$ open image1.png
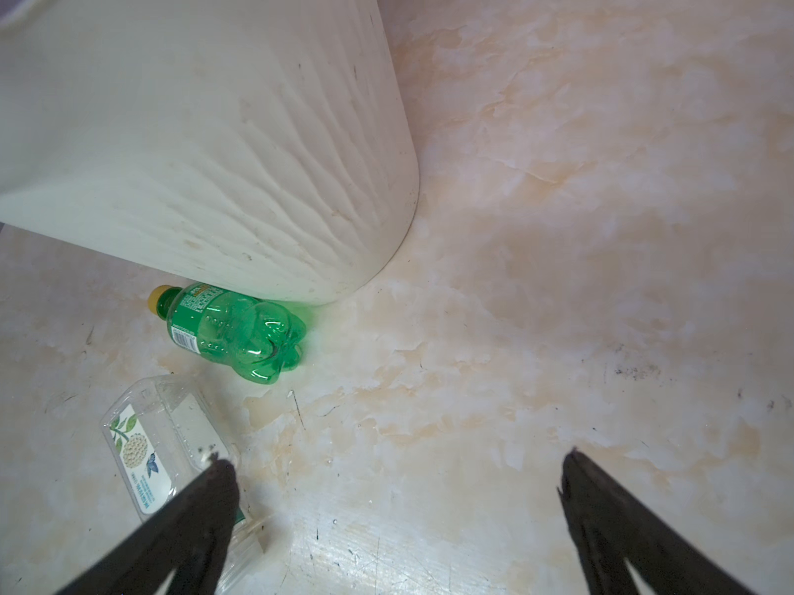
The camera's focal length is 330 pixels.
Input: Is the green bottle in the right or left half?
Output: left
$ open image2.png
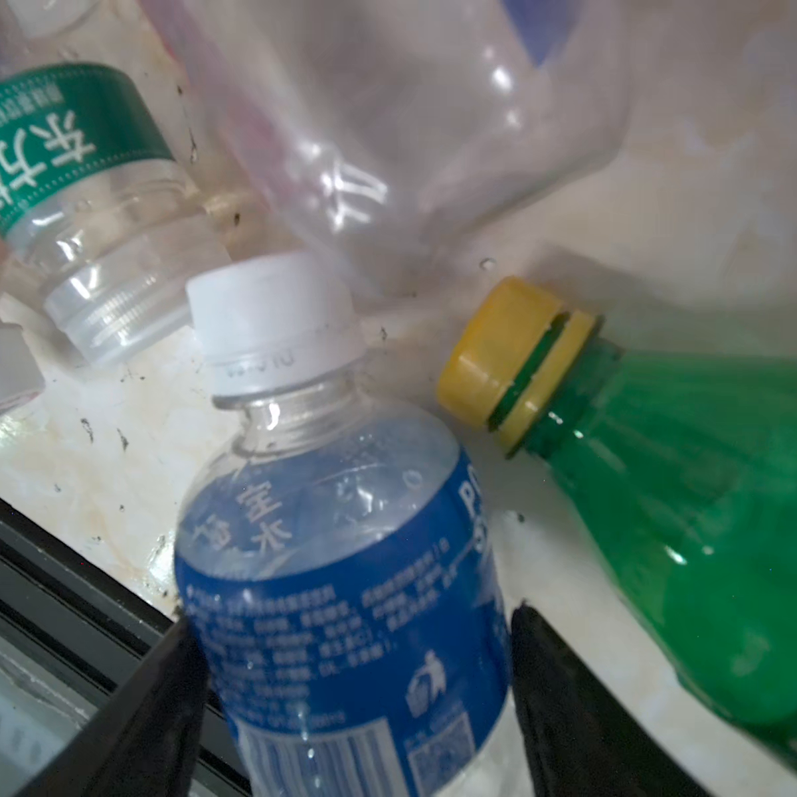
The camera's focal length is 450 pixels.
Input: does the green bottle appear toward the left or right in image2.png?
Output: right
